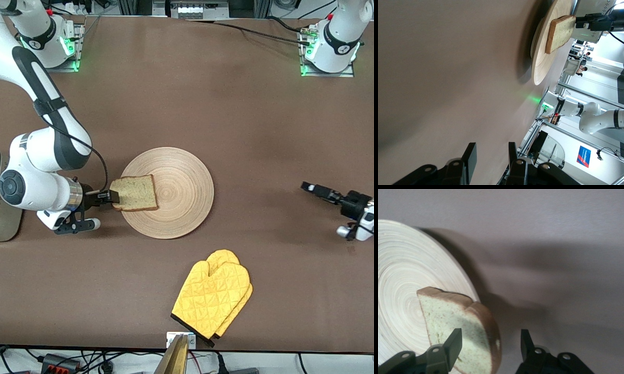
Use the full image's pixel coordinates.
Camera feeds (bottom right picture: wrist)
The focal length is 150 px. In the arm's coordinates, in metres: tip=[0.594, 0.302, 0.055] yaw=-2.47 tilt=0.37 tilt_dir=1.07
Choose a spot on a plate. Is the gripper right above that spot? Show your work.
Plate: pixel (401, 285)
Spot straight below the gripper: (492, 336)
Error right in the picture ≈ -0.178 m
Error up in the picture ≈ 0.033 m
Picture right, in the arm's axes = (cos(yaw), sin(yaw)) = (cos(-2.47), sin(-2.47)) = (-0.783, -0.622)
Picture up, in the arm's axes = (-sin(yaw), cos(yaw)) = (0.622, -0.783)
Move = error right · picture right + error up · picture up = -0.178 · (-0.783, -0.622) + 0.033 · (0.622, -0.783) = (0.160, 0.085) m
Target = tip + move = (0.594, 0.302) + (0.160, 0.085) = (0.754, 0.387) m
Distance to move = √(0.160² + 0.085²) = 0.181 m
Lined up (within 0.02 m)? 0.181 ≥ 0.02, so no
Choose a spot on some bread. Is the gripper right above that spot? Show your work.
Bread: pixel (453, 318)
Spot straight below the gripper: (492, 336)
Error right in the picture ≈ -0.052 m
Error up in the picture ≈ 0.012 m
Picture right, in the arm's axes = (cos(yaw), sin(yaw)) = (cos(-2.47), sin(-2.47)) = (-0.783, -0.622)
Picture up, in the arm's axes = (-sin(yaw), cos(yaw)) = (0.622, -0.783)
Move = error right · picture right + error up · picture up = -0.052 · (-0.783, -0.622) + 0.012 · (0.622, -0.783) = (0.048, 0.023) m
Target = tip + move = (0.594, 0.302) + (0.048, 0.023) = (0.642, 0.325) m
Distance to move = √(0.048² + 0.023²) = 0.053 m
Lined up (within 0.02 m)? 0.053 ≥ 0.02, so no
